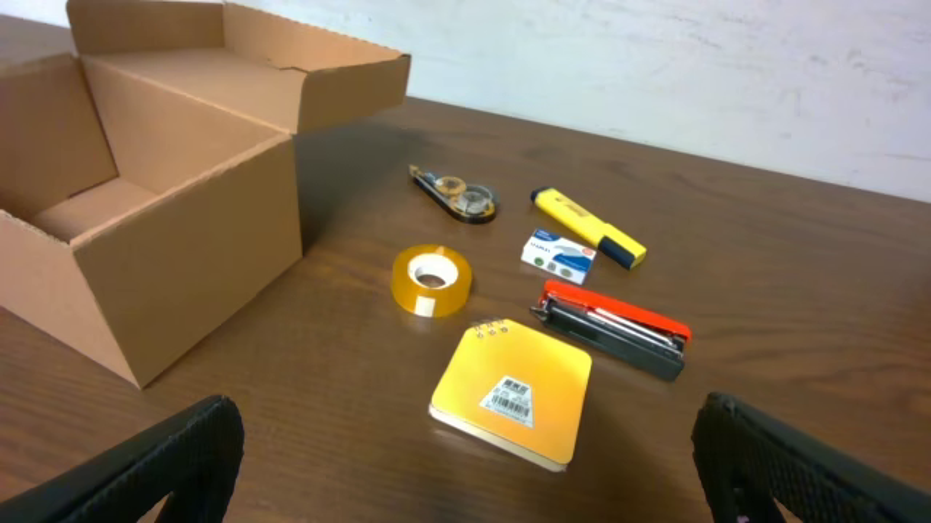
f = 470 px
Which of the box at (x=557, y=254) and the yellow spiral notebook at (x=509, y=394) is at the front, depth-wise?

The yellow spiral notebook

